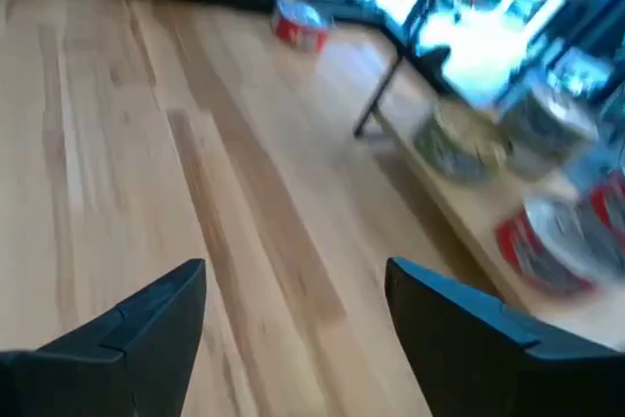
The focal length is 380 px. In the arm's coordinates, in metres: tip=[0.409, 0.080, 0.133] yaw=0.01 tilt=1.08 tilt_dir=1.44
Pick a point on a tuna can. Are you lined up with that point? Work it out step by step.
Tuna can: at (462, 145)
Where the gripper would land if lowered straight down: (218, 399)
Offset right in the image ≈ 0.185 m
Offset up in the image ≈ 0.198 m
Image right, in the arm's axes = (cos(yaw), sin(yaw)) = (cos(0.01), sin(0.01)) = (1.000, 0.010)
Image up, in the arm's axes = (-sin(yaw), cos(yaw)) = (-0.010, 1.000)
Move = offset right · image right + offset up · image up = 0.185 · (1.000, 0.010) + 0.198 · (-0.010, 1.000) = (0.183, 0.200) m
Goal = tip + move = (0.409, 0.080) + (0.183, 0.200) = (0.592, 0.280) m
Length of the move = √(0.183² + 0.200²) = 0.271 m
Lined up (within 0.02 m)? 0.271 ≥ 0.02, so no
